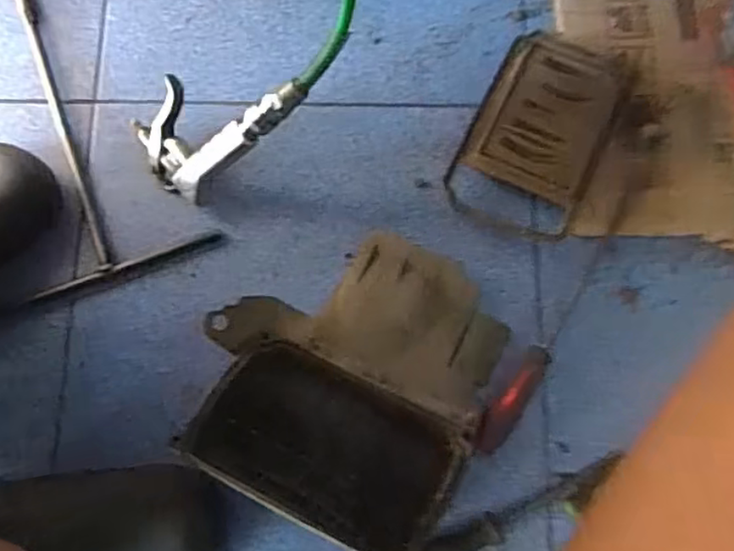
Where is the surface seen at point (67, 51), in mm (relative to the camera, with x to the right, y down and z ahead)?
(-278, -208, 590)

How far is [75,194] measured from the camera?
56.6 cm

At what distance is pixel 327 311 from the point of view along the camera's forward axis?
1.732 feet

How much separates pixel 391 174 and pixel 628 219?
0.211 metres

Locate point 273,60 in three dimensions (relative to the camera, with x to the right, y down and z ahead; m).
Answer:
(-0.087, -0.200, 0.591)

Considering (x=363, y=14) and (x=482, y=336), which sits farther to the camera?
(x=363, y=14)

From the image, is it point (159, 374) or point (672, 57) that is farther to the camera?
point (672, 57)

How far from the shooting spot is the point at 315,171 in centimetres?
57.0

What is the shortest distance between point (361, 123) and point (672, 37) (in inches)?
11.90

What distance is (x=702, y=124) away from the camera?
570 millimetres

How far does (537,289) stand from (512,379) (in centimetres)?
8.5

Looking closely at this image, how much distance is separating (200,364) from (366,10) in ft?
1.190

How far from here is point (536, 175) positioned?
0.534m

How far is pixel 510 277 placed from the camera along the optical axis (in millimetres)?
551

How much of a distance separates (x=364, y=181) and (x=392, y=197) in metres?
0.029

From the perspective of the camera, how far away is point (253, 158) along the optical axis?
0.571 metres

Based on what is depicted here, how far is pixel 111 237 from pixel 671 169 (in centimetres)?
49.5

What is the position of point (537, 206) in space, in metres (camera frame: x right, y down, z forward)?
(0.143, -0.058, 0.531)

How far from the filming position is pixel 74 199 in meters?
0.566

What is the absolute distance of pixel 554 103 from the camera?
545 millimetres

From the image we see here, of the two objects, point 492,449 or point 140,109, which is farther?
point 140,109
